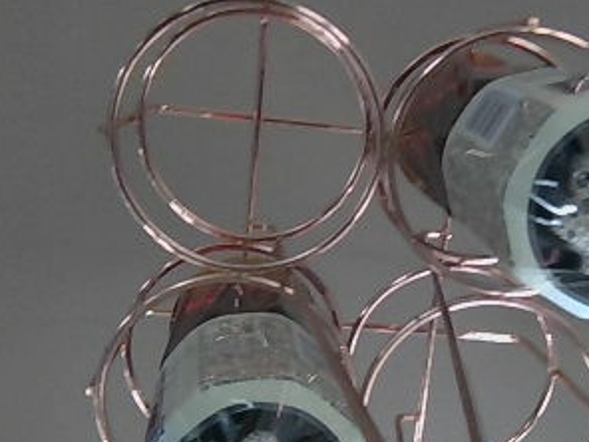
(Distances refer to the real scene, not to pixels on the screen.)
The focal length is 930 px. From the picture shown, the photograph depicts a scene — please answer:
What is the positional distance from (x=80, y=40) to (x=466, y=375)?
0.297 meters

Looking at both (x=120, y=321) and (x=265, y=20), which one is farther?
(x=120, y=321)

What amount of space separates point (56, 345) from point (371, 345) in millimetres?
193

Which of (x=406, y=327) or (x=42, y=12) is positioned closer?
(x=406, y=327)

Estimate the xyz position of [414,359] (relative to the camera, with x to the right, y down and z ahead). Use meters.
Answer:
(0.074, 0.085, 0.559)

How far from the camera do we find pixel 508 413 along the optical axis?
55.5cm

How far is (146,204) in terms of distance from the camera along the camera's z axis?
0.564 meters

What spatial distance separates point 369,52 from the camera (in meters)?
0.538

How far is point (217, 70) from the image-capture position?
0.549 meters

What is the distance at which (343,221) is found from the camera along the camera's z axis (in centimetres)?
54.9

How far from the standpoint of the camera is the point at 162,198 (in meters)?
0.562

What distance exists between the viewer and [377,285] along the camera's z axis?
0.555 metres

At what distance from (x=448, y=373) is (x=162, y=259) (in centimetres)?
18.7

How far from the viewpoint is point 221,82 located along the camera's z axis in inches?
21.65

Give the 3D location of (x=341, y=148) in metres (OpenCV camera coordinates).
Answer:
(0.028, -0.042, 0.547)

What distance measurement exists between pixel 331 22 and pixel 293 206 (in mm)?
108

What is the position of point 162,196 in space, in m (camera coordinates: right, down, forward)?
(-0.078, -0.014, 0.561)

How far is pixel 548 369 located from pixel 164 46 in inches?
11.62

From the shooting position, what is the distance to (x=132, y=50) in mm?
554

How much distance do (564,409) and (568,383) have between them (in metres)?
0.019
